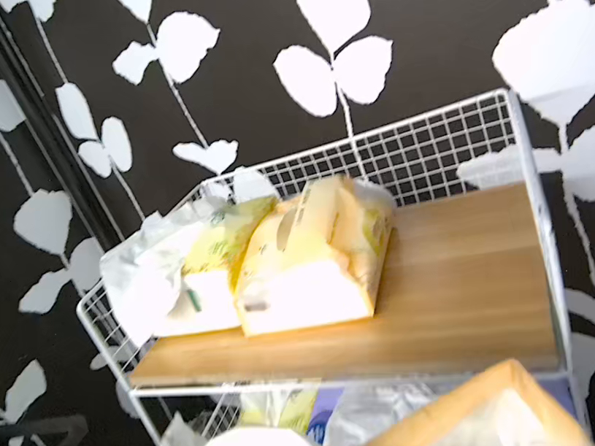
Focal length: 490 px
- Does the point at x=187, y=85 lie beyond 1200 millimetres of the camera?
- no
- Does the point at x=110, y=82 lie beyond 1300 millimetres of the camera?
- no
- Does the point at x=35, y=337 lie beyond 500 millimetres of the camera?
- yes
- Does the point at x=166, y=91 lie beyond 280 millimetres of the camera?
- yes
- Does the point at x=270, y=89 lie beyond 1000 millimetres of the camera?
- no
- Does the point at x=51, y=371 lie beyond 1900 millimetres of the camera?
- no
